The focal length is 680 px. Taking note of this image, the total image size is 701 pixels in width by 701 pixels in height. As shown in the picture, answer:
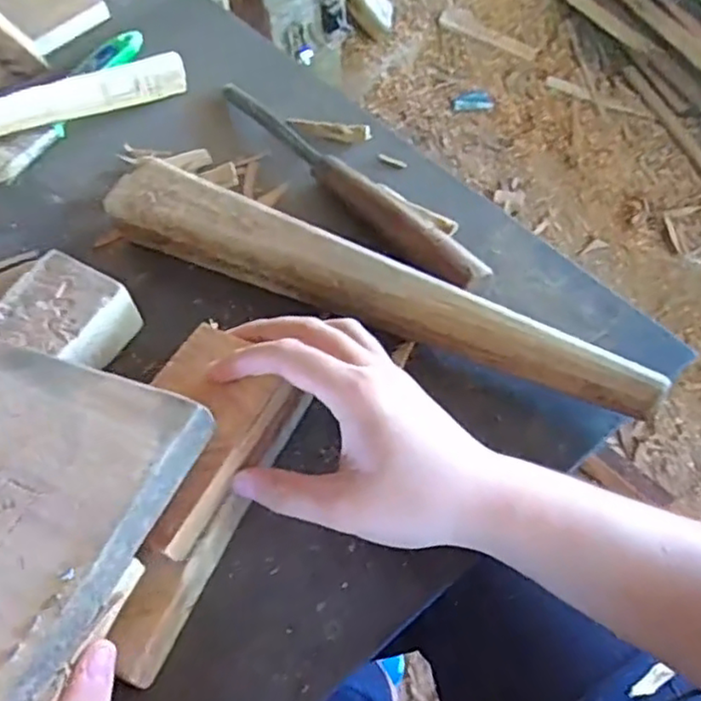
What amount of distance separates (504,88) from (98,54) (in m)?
1.241

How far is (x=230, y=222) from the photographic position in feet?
1.408

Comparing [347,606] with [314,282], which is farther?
[314,282]

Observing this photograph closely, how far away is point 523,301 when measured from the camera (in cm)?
43.5

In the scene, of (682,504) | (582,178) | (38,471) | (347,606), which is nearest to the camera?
(38,471)

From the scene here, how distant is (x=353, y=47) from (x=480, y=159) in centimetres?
41.9

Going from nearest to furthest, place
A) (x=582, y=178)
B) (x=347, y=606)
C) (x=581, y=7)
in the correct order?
(x=347, y=606)
(x=582, y=178)
(x=581, y=7)

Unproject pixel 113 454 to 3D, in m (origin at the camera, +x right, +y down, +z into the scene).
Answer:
(-0.108, 0.047, 0.310)

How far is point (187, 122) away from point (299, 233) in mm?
196

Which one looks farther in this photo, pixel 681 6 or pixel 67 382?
pixel 681 6

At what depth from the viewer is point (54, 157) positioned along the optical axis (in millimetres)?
535

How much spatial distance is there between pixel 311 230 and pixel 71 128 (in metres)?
0.254

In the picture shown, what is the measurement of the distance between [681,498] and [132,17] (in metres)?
1.024

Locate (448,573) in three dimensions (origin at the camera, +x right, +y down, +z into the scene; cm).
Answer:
(5.1, 11.6, 35.5)

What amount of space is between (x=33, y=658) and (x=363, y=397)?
0.174m

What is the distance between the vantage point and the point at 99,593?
28.9 centimetres

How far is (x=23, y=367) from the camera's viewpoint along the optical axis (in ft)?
1.134

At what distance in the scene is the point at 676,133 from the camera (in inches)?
58.90

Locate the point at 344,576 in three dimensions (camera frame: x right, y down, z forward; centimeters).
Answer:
(-0.3, 11.8, 35.7)

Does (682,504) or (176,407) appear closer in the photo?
(176,407)

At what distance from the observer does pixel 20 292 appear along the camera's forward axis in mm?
418

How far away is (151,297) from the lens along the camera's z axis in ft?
1.499

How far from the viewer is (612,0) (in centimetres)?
160.5
